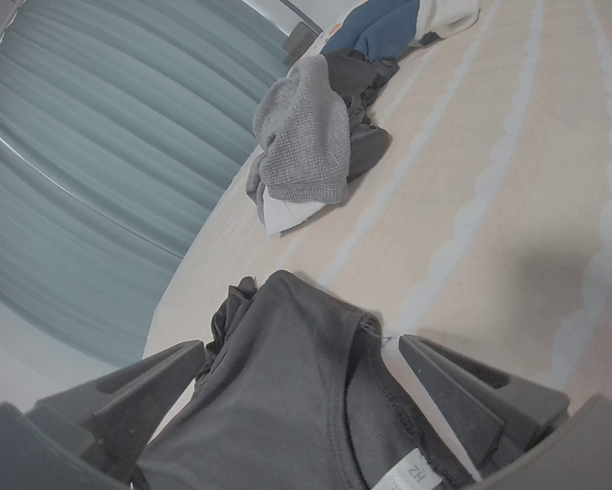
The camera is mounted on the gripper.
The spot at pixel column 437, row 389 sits 6.3 cm from the camera.
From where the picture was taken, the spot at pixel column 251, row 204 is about 48.3 cm away.
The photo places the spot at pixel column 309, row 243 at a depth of 22.4 cm.
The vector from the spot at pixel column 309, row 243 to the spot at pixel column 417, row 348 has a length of 15.6 cm.
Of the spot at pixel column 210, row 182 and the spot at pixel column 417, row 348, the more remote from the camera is the spot at pixel column 210, row 182.
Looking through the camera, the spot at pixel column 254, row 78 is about 114.5 cm away.
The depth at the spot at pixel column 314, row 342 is 13.7 cm.
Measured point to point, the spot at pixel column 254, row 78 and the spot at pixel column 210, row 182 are 76.4 cm apart.
